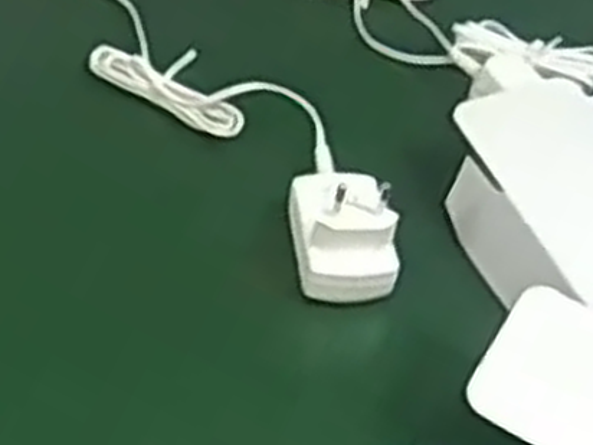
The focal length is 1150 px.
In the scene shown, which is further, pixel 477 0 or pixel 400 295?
pixel 477 0

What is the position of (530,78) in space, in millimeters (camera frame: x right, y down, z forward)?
(111, -69, 561)

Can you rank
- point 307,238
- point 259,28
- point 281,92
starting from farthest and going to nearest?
point 259,28, point 281,92, point 307,238

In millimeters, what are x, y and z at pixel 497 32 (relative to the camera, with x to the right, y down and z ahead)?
(104, -100, 612)

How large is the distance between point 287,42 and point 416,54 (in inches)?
2.78

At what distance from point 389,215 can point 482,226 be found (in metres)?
0.055

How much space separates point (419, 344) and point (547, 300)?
0.257 feet

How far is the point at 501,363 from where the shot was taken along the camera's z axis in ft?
1.428

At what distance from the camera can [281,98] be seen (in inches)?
22.12

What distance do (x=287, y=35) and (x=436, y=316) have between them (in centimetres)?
19.7

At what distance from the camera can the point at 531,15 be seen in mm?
687

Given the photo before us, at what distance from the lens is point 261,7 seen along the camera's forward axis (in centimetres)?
64.7

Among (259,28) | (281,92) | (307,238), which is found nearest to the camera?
(307,238)

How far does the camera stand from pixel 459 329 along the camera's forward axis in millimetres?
508

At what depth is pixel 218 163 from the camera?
22.72 inches

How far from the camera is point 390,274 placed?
0.502 m

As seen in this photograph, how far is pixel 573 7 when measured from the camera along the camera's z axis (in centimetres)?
69.0

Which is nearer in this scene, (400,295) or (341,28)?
(400,295)

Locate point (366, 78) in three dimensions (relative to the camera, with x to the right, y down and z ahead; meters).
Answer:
(0.036, -0.076, 0.608)

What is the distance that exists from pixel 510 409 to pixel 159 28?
0.992 feet

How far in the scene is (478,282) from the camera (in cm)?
51.7

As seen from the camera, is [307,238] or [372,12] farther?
[372,12]

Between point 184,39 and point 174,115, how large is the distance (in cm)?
5.9
